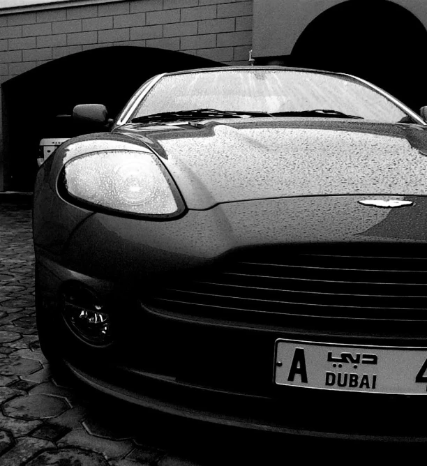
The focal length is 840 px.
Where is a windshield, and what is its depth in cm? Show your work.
Pixel: (267, 94)
Edges: (150, 92), (405, 115)
Apparent span = √((405 − 150)² + (115 − 92)²) = 256 px
Physical span ≈ 114.8 cm
Depth = focal length × physical span ÷ apparent span = 840 × 114.8 ÷ 256 = 376.7 cm
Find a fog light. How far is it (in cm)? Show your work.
Pixel: (87, 317)
Edges: (67, 293), (107, 343)
Apparent span = √((107 − 67)² + (343 − 293)²) = 64 px
Physical span ≈ 19.4 cm
Depth = focal length × physical span ÷ apparent span = 840 × 19.4 ÷ 64 = 254.6 cm
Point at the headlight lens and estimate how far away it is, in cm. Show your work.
Pixel: (121, 183)
Edges: (64, 169), (173, 194)
Apparent span = √((173 − 64)² + (194 − 169)²) = 112 px
Physical span ≈ 34.8 cm
Depth = focal length × physical span ÷ apparent span = 840 × 34.8 ÷ 112 = 261.0 cm
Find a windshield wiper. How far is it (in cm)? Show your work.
Pixel: (195, 115)
Edges: (132, 118), (269, 114)
Apparent span = √((269 − 132)² + (118 − 114)²) = 137 px
Physical span ≈ 58.2 cm
Depth = focal length × physical span ÷ apparent span = 840 × 58.2 ÷ 137 = 356.8 cm
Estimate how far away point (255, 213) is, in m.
2.428
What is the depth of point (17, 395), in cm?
290.3
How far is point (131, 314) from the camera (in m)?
2.423
